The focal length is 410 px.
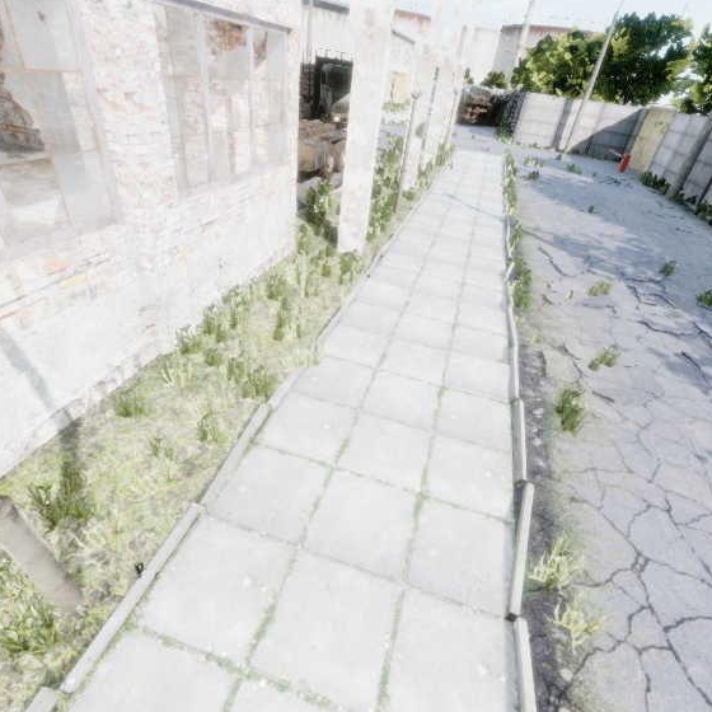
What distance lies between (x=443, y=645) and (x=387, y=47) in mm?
9202

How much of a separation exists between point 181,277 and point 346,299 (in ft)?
9.83

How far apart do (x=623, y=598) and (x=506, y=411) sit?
2.49m

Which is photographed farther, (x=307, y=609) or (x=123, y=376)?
(x=123, y=376)

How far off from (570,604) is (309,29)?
139ft

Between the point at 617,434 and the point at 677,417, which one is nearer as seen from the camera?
the point at 617,434

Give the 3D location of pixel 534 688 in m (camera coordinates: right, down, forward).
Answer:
(1.36, 2.53, 3.07)

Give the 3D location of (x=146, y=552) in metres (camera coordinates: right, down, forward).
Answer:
(-1.84, 1.73, 3.59)

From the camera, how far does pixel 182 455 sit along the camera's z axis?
4480 mm

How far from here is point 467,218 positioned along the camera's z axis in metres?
13.8

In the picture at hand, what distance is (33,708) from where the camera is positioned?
2.59m

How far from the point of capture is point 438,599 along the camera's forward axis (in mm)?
3525

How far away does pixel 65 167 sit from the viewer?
29.3 feet

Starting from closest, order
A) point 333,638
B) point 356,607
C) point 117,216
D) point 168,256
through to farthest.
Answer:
point 333,638 → point 356,607 → point 117,216 → point 168,256

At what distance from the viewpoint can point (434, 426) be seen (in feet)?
17.3

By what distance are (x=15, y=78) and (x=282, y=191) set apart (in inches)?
267

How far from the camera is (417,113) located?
14001 millimetres

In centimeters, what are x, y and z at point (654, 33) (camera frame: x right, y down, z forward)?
(2332, -2518, 3165)

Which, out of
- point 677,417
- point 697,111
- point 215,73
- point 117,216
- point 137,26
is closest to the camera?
point 137,26

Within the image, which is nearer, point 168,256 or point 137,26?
point 137,26

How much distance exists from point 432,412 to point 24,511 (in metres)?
4.50

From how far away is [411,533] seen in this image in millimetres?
4012

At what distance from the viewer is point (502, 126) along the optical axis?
43.0 metres
